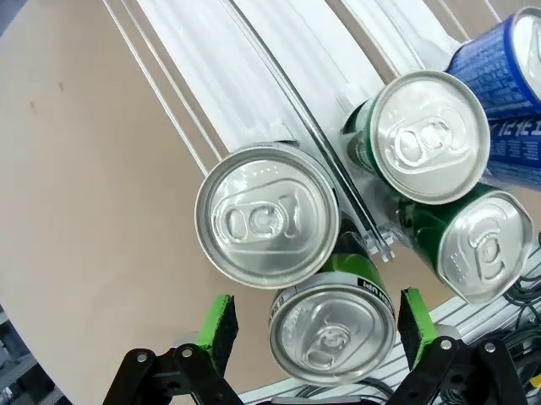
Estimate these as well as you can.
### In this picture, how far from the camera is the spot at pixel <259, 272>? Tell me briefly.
Estimated at 4.6 inches.

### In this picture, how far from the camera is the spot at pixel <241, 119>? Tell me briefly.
Estimated at 9.5 inches.

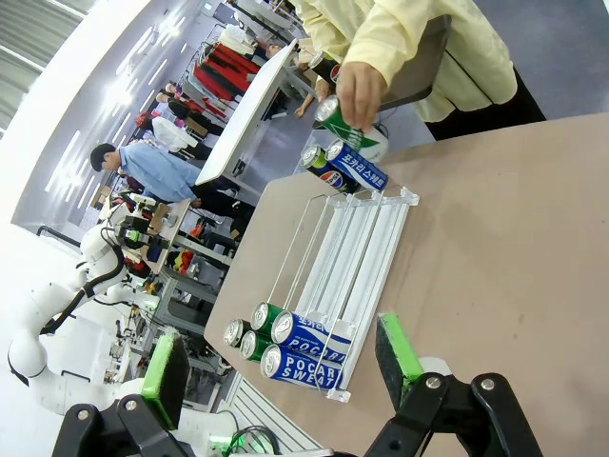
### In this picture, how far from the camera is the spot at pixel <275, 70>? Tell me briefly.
Estimated at 86.2 inches.

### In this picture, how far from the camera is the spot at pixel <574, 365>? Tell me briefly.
Estimated at 11.1 inches.

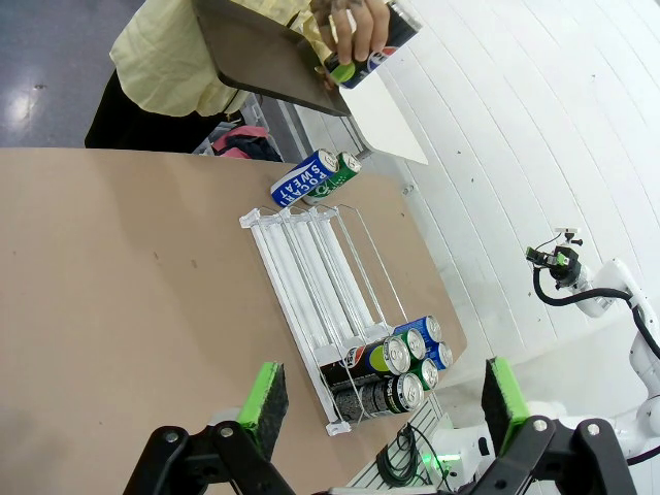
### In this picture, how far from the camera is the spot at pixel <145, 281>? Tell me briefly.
Estimated at 17.0 inches.

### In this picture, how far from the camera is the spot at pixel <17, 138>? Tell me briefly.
Estimated at 42.5 inches.

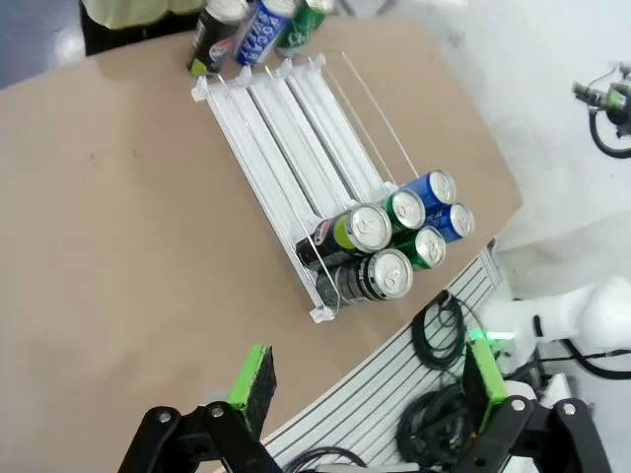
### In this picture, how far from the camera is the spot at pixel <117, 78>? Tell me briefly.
Estimated at 16.6 inches.

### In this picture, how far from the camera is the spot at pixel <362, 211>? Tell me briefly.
Estimated at 14.9 inches.

